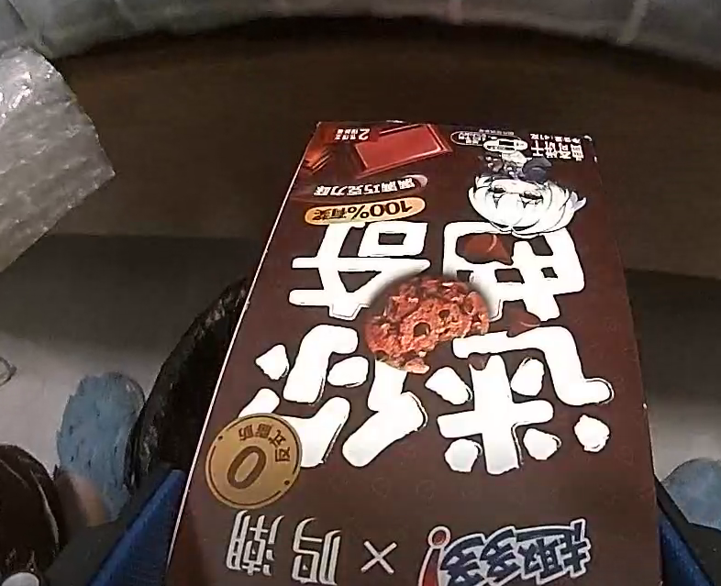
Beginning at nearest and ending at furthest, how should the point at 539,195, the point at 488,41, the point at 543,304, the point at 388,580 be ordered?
the point at 388,580 → the point at 543,304 → the point at 539,195 → the point at 488,41

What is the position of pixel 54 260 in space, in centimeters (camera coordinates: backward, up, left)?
(-69.7, 4.8, 42.1)

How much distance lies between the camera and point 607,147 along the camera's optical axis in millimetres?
210

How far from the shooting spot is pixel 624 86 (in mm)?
175

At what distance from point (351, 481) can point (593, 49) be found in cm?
16.0

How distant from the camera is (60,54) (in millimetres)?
172

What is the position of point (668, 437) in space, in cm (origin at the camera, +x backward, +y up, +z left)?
(-50.1, -14.6, -31.1)

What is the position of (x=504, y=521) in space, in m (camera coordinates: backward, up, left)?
(-0.086, -0.038, -0.023)

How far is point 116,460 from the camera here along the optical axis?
52.1cm

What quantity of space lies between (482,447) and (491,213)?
63mm

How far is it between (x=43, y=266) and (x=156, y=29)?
2.166 feet

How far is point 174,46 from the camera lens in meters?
0.197

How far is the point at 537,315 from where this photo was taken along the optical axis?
115 mm

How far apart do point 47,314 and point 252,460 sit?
0.696m

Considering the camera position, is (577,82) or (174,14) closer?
(174,14)

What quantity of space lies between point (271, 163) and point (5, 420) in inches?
23.79

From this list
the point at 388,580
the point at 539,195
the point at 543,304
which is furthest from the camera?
the point at 539,195

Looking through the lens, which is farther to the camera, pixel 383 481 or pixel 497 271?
pixel 497 271

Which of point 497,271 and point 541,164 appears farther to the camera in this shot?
point 541,164

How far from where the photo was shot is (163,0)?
0.143 metres

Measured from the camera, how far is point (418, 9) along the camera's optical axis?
142 millimetres

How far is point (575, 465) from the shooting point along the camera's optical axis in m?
0.091

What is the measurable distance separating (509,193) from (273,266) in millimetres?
62
